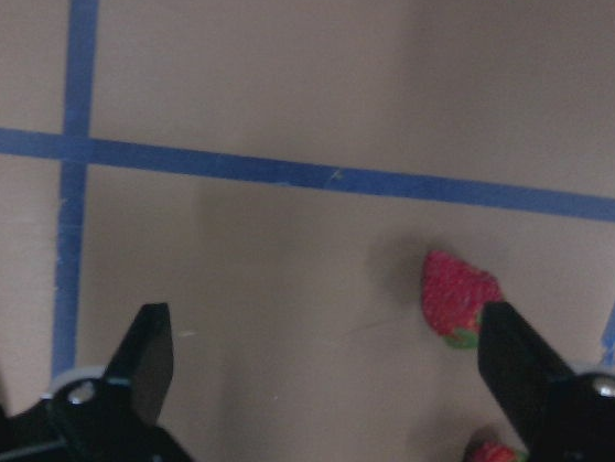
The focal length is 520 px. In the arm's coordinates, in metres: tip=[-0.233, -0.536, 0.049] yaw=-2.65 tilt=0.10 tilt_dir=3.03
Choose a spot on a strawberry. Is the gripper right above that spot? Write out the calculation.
Strawberry: pixel (457, 290)
Where the gripper would land: (307, 257)
Offset right in the image ~ 0.055 m
Offset up in the image ~ -0.008 m
Image right, in the arm's axes = (cos(yaw), sin(yaw)) = (cos(-2.65), sin(-2.65)) = (-0.882, -0.472)
Image up, in the arm's axes = (-sin(yaw), cos(yaw)) = (0.472, -0.882)
Move = offset right * image right + offset up * image up = 0.055 * (-0.882, -0.472) + (-0.008) * (0.472, -0.882) = (-0.052, -0.019) m
New position = tip + move = (-0.233, -0.536) + (-0.052, -0.019) = (-0.285, -0.555) m
Length of the move = sqrt((-0.052)**2 + (-0.019)**2) = 0.055 m
Lined up (within 0.02 m)? 0.055 >= 0.02, so no
